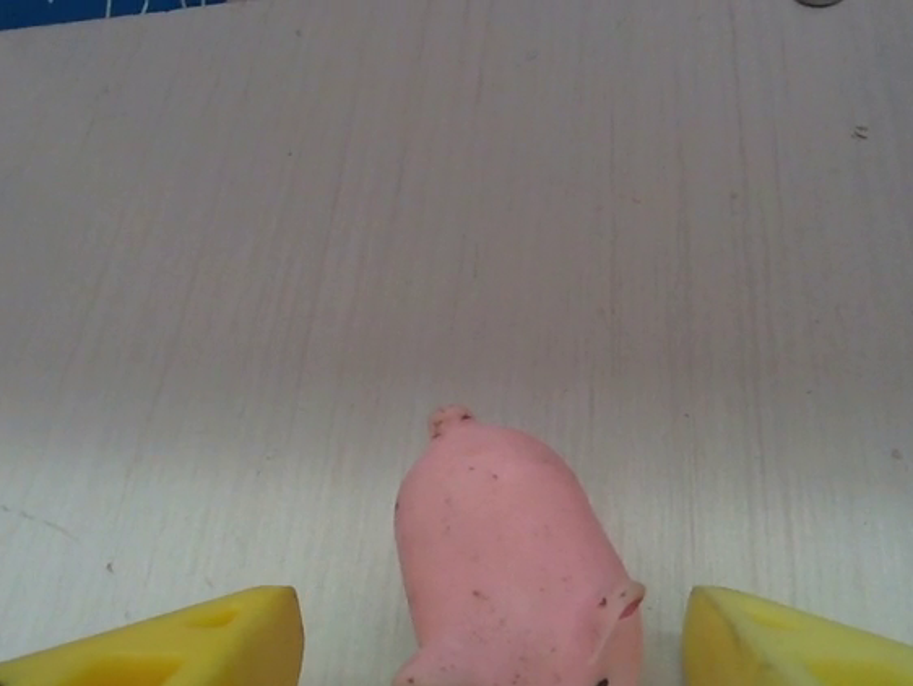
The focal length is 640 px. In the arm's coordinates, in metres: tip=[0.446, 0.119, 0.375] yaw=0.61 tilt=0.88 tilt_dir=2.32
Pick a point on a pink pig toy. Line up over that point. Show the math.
Pink pig toy: pixel (522, 592)
Where the gripper would land: (493, 618)
Offset right in the image ~ 0.008 m
Offset up in the image ~ 0.002 m
Image right, in the arm's axes = (cos(yaw), sin(yaw)) = (cos(0.61), sin(0.61)) = (0.820, 0.573)
Image up, in the arm's axes = (-sin(yaw), cos(yaw)) = (-0.573, 0.820)
Move = offset right * image right + offset up * image up = 0.008 * (0.820, 0.573) + 0.002 * (-0.573, 0.820) = (0.005, 0.006) m
New position = tip + move = (0.446, 0.119) + (0.005, 0.006) = (0.451, 0.125) m
Length of the move = sqrt(0.005**2 + 0.006**2) = 0.008 m
Lined up to begin with (within 0.02 m)? 0.008 < 0.02, so yes
